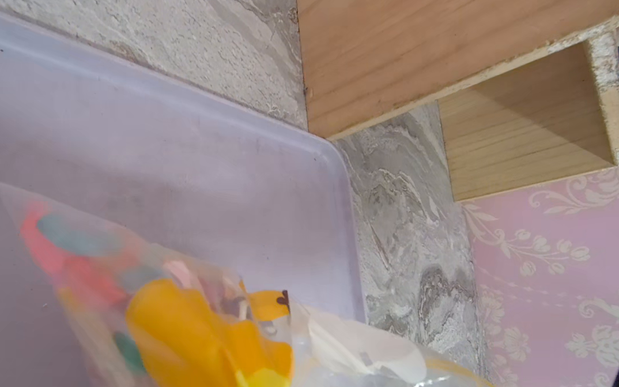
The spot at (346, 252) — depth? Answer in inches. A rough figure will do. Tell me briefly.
The spot at (346, 252) is at a depth of 14 inches.
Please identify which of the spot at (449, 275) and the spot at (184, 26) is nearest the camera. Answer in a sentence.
In the depth comparison of the spot at (449, 275) and the spot at (184, 26), the closer one is the spot at (184, 26).
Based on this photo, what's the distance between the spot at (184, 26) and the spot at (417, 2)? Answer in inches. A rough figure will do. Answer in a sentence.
The spot at (184, 26) and the spot at (417, 2) sit about 7 inches from each other.
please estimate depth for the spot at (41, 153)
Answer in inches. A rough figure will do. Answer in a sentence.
The distance between the lens and the spot at (41, 153) is 7 inches.
